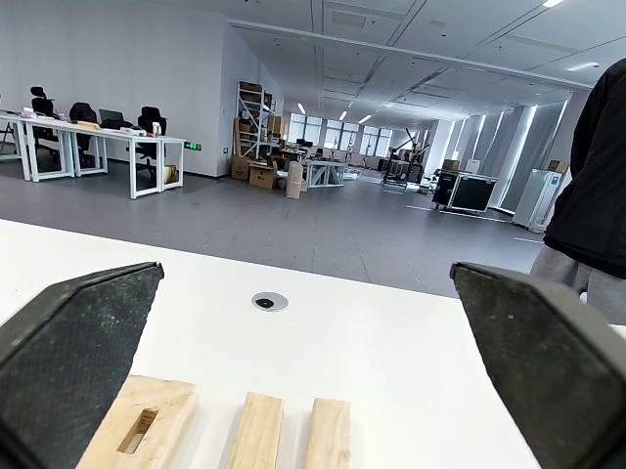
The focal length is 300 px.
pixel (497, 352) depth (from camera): 72 millimeters
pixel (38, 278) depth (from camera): 427 millimeters
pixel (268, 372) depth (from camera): 328 millimeters
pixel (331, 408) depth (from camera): 269 millimeters
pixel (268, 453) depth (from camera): 223 millimeters
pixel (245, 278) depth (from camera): 526 millimeters
